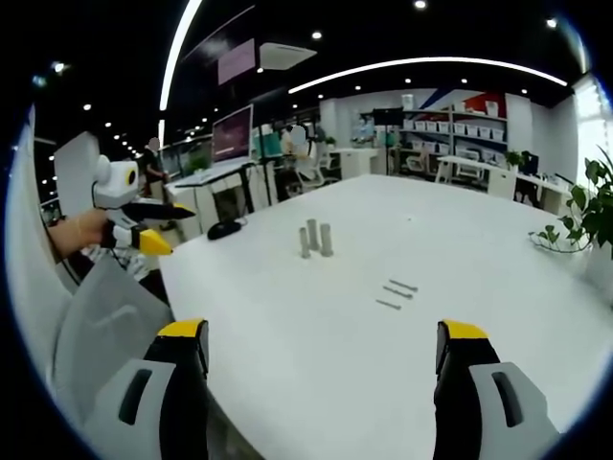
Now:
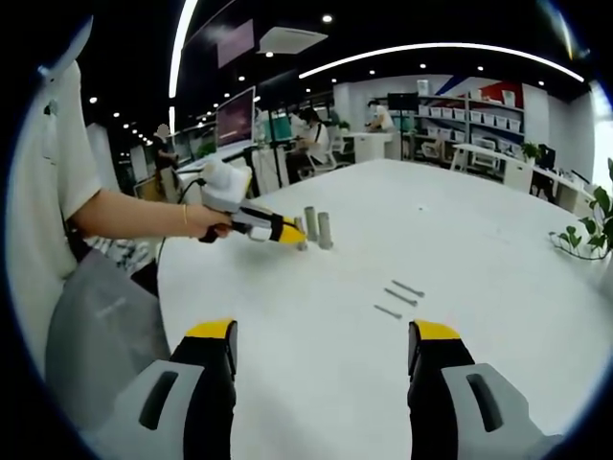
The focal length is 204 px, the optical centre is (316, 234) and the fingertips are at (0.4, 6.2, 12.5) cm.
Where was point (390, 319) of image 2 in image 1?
[391, 311]
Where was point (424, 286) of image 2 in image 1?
[417, 282]
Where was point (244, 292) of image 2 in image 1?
[250, 296]
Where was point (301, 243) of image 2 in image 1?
[304, 252]
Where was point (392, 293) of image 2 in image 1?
[389, 290]
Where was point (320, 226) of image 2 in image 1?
[322, 236]
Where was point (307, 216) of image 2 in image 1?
[310, 227]
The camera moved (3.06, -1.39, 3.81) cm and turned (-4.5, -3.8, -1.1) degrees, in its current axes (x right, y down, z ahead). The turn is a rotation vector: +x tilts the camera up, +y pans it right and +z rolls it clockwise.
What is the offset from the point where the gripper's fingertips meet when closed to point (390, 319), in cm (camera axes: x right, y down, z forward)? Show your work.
Match in image 1: (391, 311)
Lens distortion: noticeable, but triangulation still works here
Corrected for the turn = (391, 311) rotated by (4.5, 3.8, 1.1) degrees = (403, 296)
Disparity in y = 296 − 319 = -23 px
Pixels from centre = 296 − 234 = 62 px
Depth = (focal length × move down − pixels from centre × move ahead) / disparity = (204 × (-1.39) − 62 × 3.81) / (-23) = (-283.56 − 236.22) / (-23) = -519.78 / (-23) = 22.6 cm
Right of the camera ≈ 9.3 cm
Down from the camera ≈ 10.7 cm
From the fingertips = (right, down, depth) − fingertips = (9.3, 10.7, 22.6) − (0.4, 6.2, 12.5) = (8.9, 4.5, 10.1) cm
Between the fingers? no
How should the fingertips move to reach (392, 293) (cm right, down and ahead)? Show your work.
Match in image 1: (389, 290)
Lens distortion: small
Corrected for the turn = (389, 290) rotated by (4.5, 3.8, 1.1) degrees = (402, 276)
Disparity in y = 276 − 293 = -17 px
Pixels from centre = 276 − 234 = 42 px
Depth = (focal length × move down − pixels from centre × move ahead) / disparity = (204 × (-1.39) − 42 × 3.81) / (-17) = (-283.56 − 160.02) / (-17) = -443.58 / (-17) = 26.1 cm
Right of the camera ≈ 10.5 cm
Down from the camera ≈ 8.3 cm
From the fingertips = (right, down, depth) − fingertips = (10.5, 8.3, 26.1) − (0.4, 6.2, 12.5) = (10.1, 2.1, 13.6) cm
Between the fingers? no
